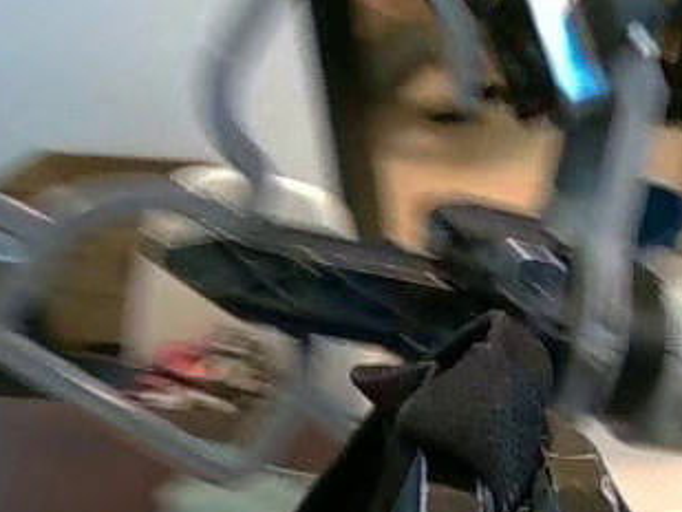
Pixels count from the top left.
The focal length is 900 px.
Guess how far the surface at (612, 140) is from the lens. Use inches. Reply in plain English.
The camera is 9.3 inches from the surface at (612, 140).
How far do you reckon the surface at (559, 276) is from the surface at (466, 504) in inches? Reply in plain English.
Around 6.5 inches.
is the surface at (466, 504) more distant from the lens than the surface at (647, 80)
Write 1 for yes and 0 for no.
0
How much is the distance from the surface at (583, 151) to the surface at (647, 80) in inches? Reply in plain English.
The distance is about 1.0 inches.
